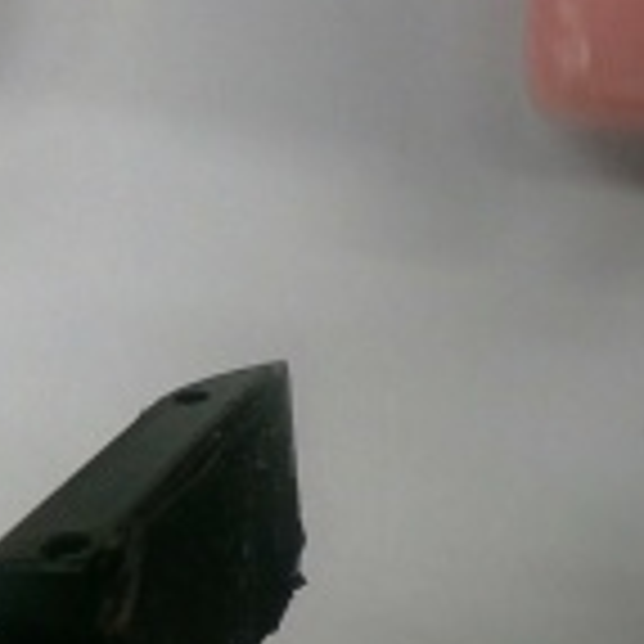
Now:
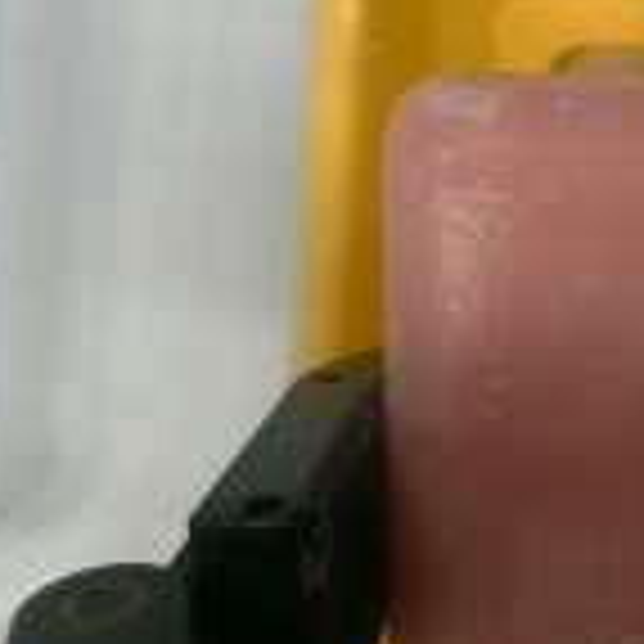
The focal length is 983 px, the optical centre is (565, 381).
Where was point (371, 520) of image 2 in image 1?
on the gripper
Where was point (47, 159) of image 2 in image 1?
out of view
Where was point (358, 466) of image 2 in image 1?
on the gripper
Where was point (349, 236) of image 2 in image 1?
out of view
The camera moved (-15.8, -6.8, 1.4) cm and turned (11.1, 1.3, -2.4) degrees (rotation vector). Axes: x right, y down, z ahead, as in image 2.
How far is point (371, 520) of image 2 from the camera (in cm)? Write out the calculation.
In image 1: it moves with the camera, so can't triangulate
Estimated depth ~ 8.2 cm
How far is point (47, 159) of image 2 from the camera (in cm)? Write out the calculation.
In image 1: out of view, so can't triangulate
Estimated depth ~ 15.0 cm
